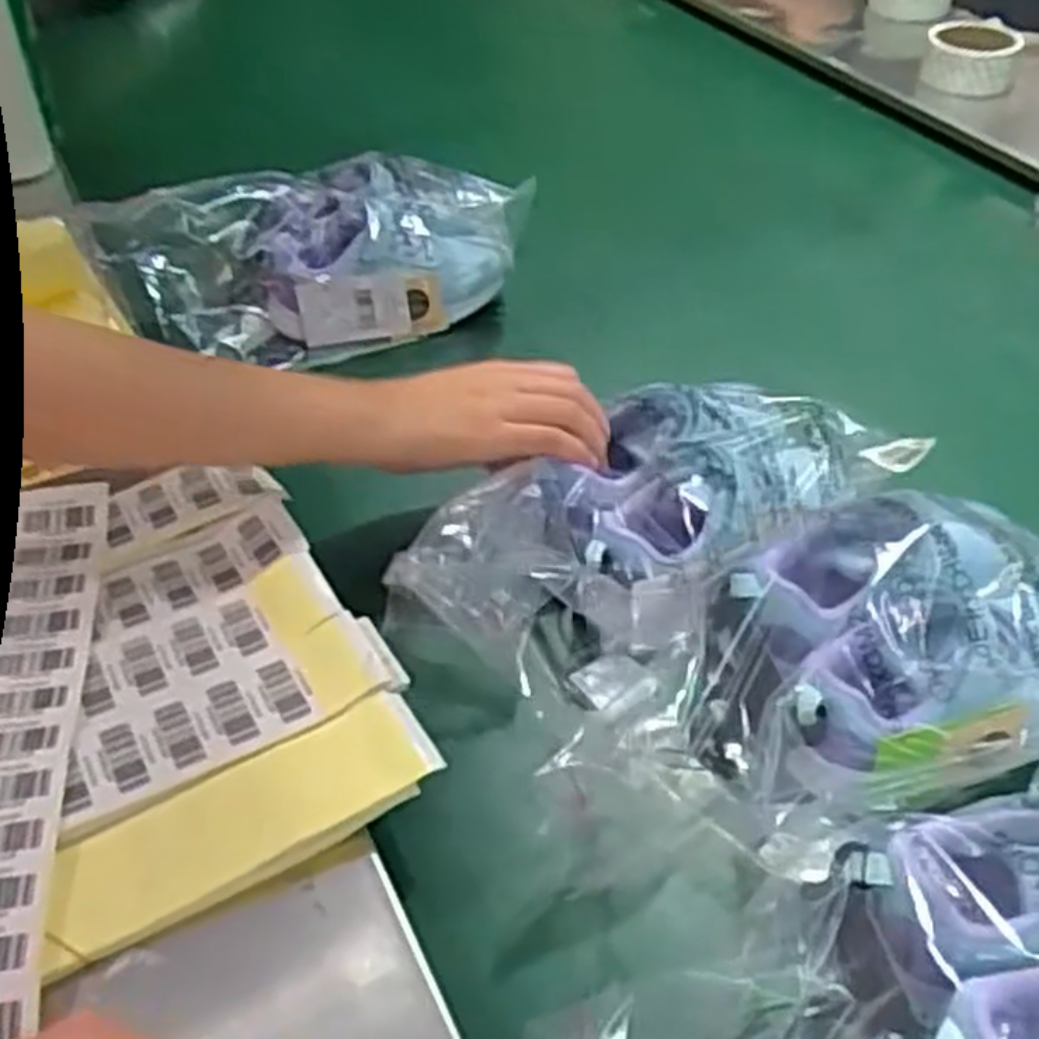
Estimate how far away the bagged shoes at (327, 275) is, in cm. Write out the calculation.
Edge pixels: (88, 263), (534, 193)
Actual size: about 35.5 cm
Apparent size = sqrt((534 - 88)^2 + (263 - 193)^2) = 451 px
Focal length: about 1090 px
Distance = focal length * actual size / apparent size = 1090 * 35.5 / 451 = 85.8 cm
